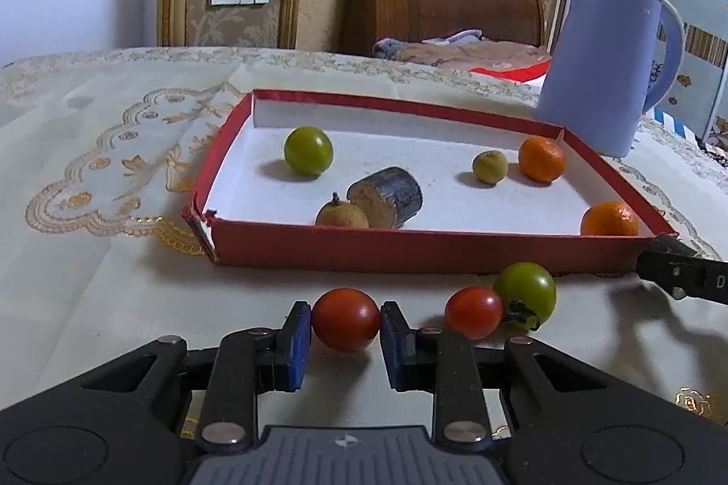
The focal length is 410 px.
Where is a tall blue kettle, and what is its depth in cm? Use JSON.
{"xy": [597, 91], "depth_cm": 43.1}
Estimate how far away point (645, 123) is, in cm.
68.4
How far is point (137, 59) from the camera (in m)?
0.554
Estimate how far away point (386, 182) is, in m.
0.234
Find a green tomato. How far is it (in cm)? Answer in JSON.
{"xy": [524, 287], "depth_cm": 18.4}
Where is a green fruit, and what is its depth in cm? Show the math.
Pixel: (307, 145)
Opposite edges: (290, 133), (326, 169)
Apparent size = √((326 - 290)² + (169 - 133)²) = 51 px
Actual size ≈ 3.6 cm
Depth = focal length × actual size / apparent size = 410 × 3.6 / 51 = 28.9 cm
